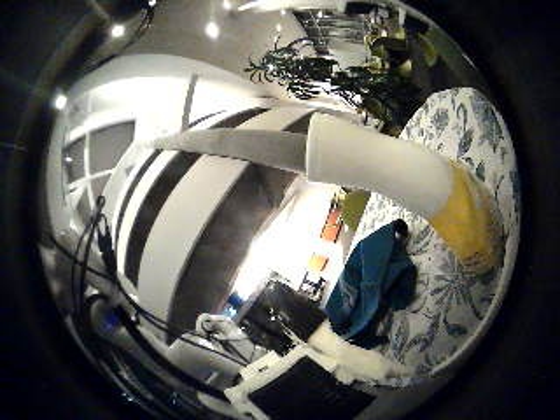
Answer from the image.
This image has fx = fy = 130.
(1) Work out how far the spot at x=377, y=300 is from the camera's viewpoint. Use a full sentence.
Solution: The spot at x=377, y=300 has a depth from the camera of 0.15 m.
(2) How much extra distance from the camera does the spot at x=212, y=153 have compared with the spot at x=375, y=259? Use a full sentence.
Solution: In this image, the spot at x=212, y=153 is behind the spot at x=375, y=259 by roughly 2.21 m.
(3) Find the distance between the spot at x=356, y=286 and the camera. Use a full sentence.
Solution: The z-distance from the camera to the spot at x=356, y=286 is 0.27 m.
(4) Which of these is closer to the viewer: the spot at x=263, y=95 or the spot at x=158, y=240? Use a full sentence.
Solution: From the camera's viewpoint, the closer of the spot at x=263, y=95 and the spot at x=158, y=240 is the spot at x=158, y=240.
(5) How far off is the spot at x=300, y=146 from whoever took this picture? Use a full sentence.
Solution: The picture puts the spot at x=300, y=146 at a depth of 1.73 m.
